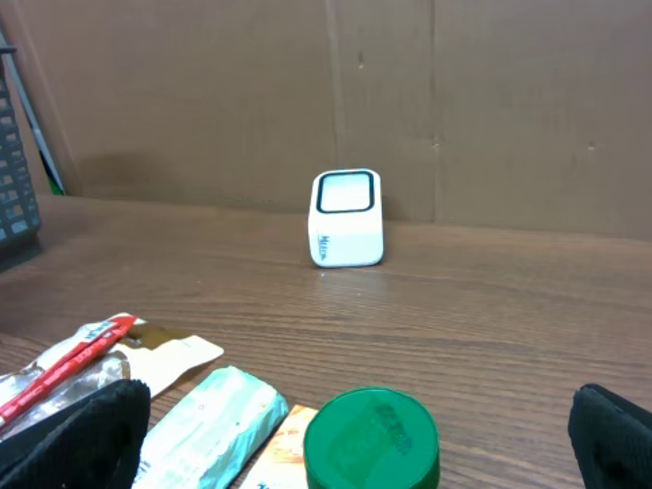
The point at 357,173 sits 59.0 cm from the camera.
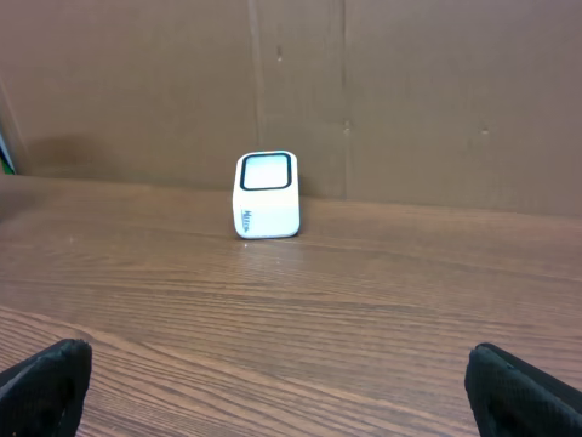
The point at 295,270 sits 46.9 cm from the camera.
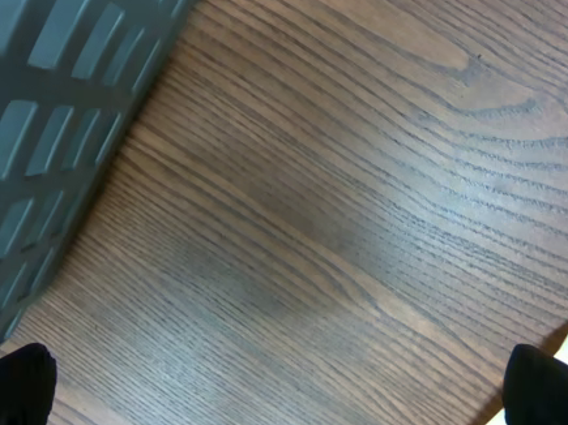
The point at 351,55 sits 22.2 cm from the camera.
